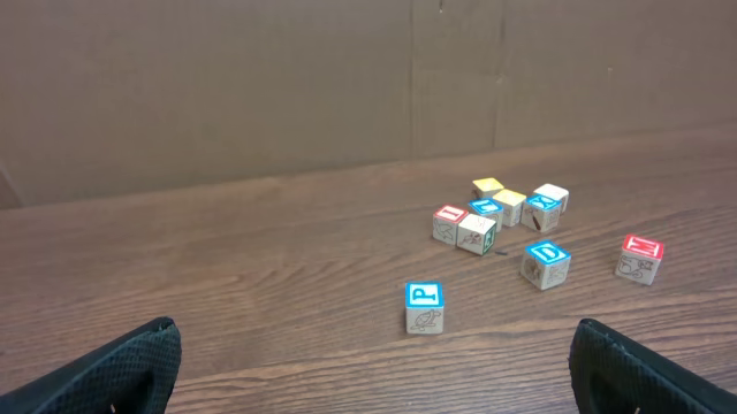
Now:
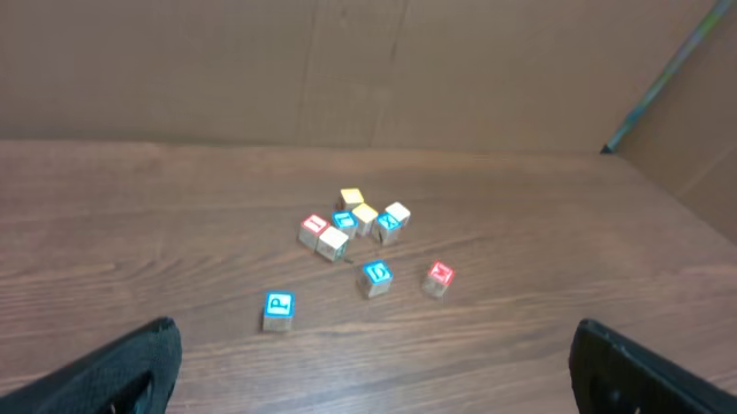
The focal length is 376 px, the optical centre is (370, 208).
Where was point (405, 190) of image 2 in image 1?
[551, 178]
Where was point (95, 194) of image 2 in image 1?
[221, 221]
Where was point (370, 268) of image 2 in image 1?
[535, 249]
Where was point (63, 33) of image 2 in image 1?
[194, 82]
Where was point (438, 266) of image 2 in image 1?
[634, 240]
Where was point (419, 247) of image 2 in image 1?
[593, 231]
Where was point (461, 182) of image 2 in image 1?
[622, 163]
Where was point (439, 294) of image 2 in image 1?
[647, 280]
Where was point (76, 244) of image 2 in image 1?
[203, 261]
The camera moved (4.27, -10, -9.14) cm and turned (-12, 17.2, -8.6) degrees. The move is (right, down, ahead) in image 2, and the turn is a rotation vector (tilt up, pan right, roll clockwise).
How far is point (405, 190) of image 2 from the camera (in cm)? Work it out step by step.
Same point in image 1: (551, 178)
Lens distortion: small
With the camera's turn undone = (551, 178) rotated by (12, -17.2, 8.6) degrees = (438, 121)
Parallax in y = 121 - 190 = -69 px
Pixels from centre = 121 - 208 = -87 px
Depth = (focal length · move down - pixels from centre · move ahead) / parallax = (376 · (-10) - (-87) · (-9.14)) / (-69) = (-3760 - 795.18) / (-69) = -4555.18 / (-69) = 66.0 cm
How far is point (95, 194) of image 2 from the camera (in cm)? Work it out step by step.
Same point in image 1: (221, 221)
Lens distortion: small
With the camera's turn undone = (221, 221) rotated by (12, -17.2, 8.6) degrees = (68, 98)
Parallax in y = 98 - 194 = -96 px
Pixels from centre = 98 - 208 = -110 px
Depth = (focal length · move down - pixels from centre · move ahead) / parallax = (376 · (-10) - (-110) · (-9.14)) / (-96) = (-3760 - 1005.4) / (-96) = -4765.4 / (-96) = 49.6 cm
